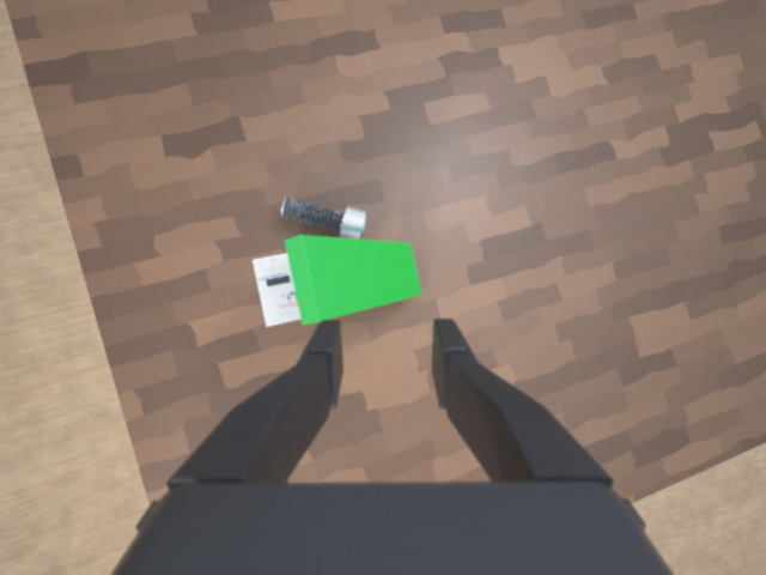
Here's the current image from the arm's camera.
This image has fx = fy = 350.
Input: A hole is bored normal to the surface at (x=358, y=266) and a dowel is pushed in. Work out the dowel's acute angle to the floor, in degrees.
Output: 38 degrees.
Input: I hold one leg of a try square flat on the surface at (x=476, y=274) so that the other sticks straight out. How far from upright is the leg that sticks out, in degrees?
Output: 0 degrees.
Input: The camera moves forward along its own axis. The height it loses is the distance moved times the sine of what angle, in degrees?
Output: 81 degrees.
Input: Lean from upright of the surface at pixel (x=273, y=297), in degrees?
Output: 90 degrees.
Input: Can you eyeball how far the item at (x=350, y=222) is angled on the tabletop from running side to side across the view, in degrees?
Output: 13 degrees.
